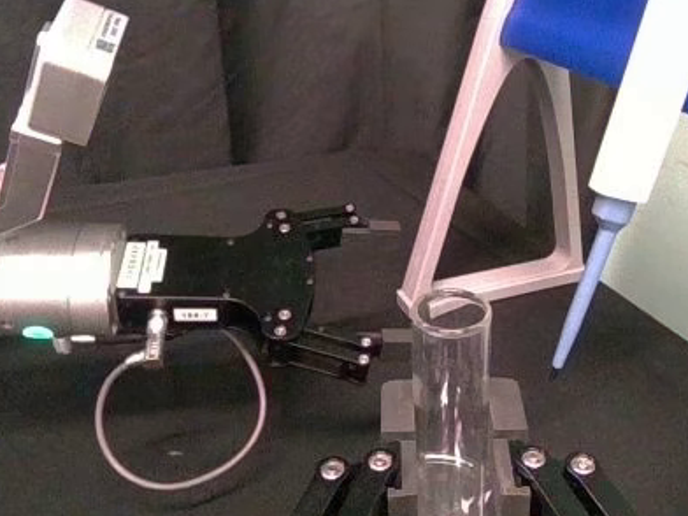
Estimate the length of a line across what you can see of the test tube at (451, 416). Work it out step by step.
Physical size ≈ 1.5 cm
Edge pixels: (417, 417), (488, 415)
Size in the image = √((488 − 417)² + (417 − 415)²) = 71 px
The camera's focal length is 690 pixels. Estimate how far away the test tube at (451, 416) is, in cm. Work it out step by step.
Distance = focal length × physical size / size in the image = 690 × 1.5 / 71 = 14.6 cm
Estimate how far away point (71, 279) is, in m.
0.323
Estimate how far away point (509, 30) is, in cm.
45.2
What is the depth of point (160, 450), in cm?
39.0
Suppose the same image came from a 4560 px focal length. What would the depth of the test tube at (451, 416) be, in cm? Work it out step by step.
Distance = focal length × physical size / size in the image = 4560 × 1.5 / 71 = 96.3 cm
